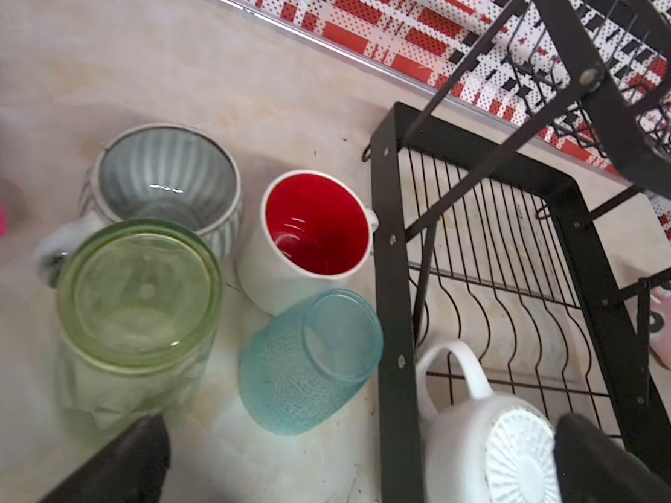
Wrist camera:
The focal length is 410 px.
Going from the inverted teal tumbler located at (305,363) to the ribbed mug located at (168,176), what are the camera-frame left/right, up/down and forward/back distances?
A) left: 108 millimetres; down: 101 millimetres; forward: 70 millimetres
B) right: 108 millimetres; down: 101 millimetres; forward: 70 millimetres
C) right: 108 millimetres; up: 101 millimetres; forward: 70 millimetres
D) left: 108 millimetres; up: 101 millimetres; forward: 70 millimetres
D
If the red-inside mug located at (314,225) stays put, must the gripper move to the right to align with it?
A) No
B) Yes
A
The red-inside mug located at (314,225) is the target. Does the inverted teal tumbler located at (305,363) need to go farther from the camera or closer to it to reach it? Select one.
A) closer
B) farther
B
Which vertical direction in the frame gets the red-inside mug located at (314,225) over to the inverted teal tumbler located at (305,363)?
A) up
B) down
B
